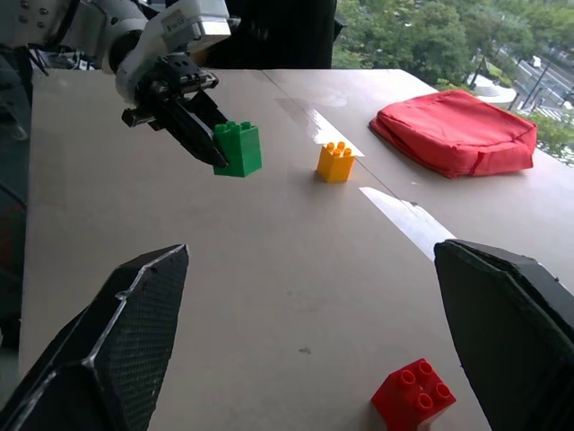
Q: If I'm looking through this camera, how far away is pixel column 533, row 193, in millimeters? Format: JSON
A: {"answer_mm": 493}
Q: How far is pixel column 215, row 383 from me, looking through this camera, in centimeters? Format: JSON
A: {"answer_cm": 23.7}
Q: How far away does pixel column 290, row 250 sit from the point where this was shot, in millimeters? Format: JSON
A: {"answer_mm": 340}
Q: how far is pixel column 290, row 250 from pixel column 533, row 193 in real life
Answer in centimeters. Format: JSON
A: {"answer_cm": 38.3}
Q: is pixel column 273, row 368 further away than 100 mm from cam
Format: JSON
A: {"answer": true}
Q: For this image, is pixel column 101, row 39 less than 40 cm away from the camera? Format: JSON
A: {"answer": true}
